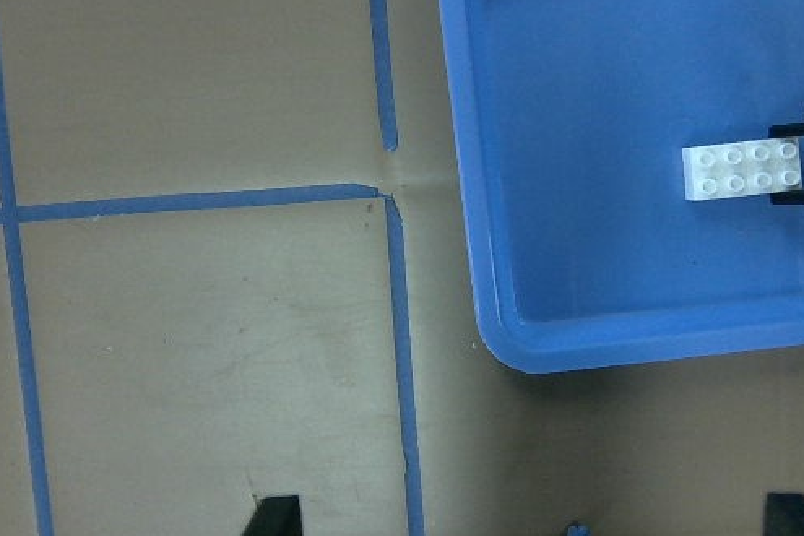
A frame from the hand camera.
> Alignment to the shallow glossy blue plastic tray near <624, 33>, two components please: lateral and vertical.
right: 7.4 centimeters and up: 14.4 centimeters
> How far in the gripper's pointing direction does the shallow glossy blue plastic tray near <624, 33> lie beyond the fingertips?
approximately 31.8 centimeters
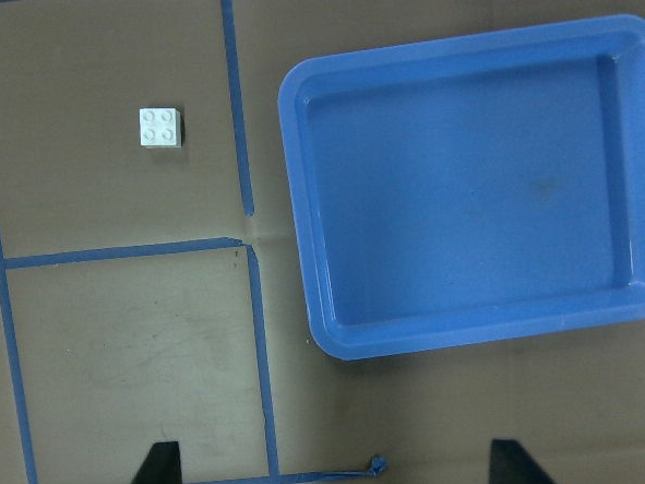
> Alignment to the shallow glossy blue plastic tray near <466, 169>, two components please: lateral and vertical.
right: 14.1 centimeters and up: 10.9 centimeters
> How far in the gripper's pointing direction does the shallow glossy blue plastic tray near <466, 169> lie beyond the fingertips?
approximately 32.5 centimeters
